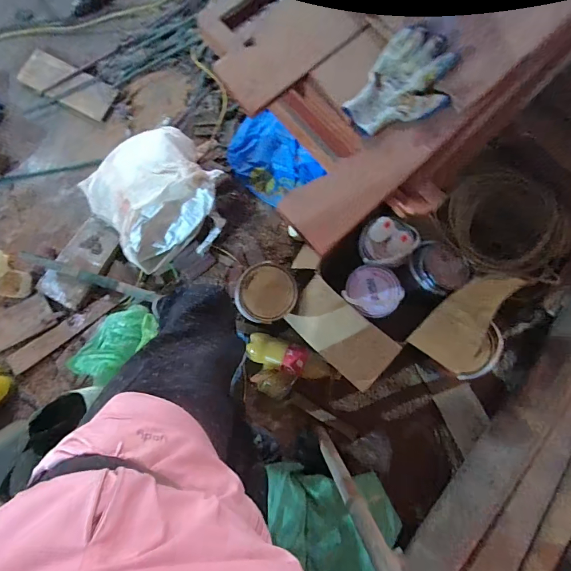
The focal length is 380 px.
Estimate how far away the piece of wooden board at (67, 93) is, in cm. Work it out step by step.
Opposite edges: (24, 63), (111, 107)
Real size: about 35.3 cm
Size in pixels = sqrt((111 - 24)^2 + (107 - 63)^2) = 97 px
Depth = focal length * real size / size in pixels = 380 * 35.3 / 97 = 138.3 cm
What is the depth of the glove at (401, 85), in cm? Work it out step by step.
Opposite edges: (444, 34), (370, 136)
Real size: about 21.1 cm
Size in pixels = sqrt((444 - 370)^2 + (136 - 34)^2) = 126 px
Depth = focal length * real size / size in pixels = 380 * 21.1 / 126 = 63.6 cm
